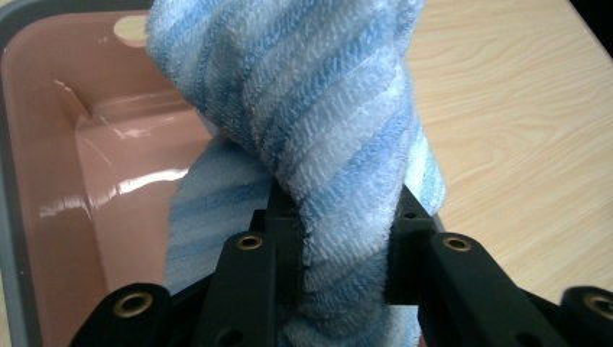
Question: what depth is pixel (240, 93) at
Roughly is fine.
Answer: ~87 millimeters

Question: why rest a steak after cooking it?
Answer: Resting helps the meat hold on to its juices when you cut it.

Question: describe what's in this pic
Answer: A black gripper is holding a blue striped towel beside a pink bin with a grey rim, on a light wood-grain surface.

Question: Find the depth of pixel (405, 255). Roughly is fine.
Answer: ~77 millimeters

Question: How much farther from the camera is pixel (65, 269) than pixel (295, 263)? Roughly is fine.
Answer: ~73 millimeters

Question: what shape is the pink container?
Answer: It looks rectangular with rounded corners.

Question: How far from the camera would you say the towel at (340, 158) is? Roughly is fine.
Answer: ~76 millimeters

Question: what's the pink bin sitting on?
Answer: a light wood-grain surface

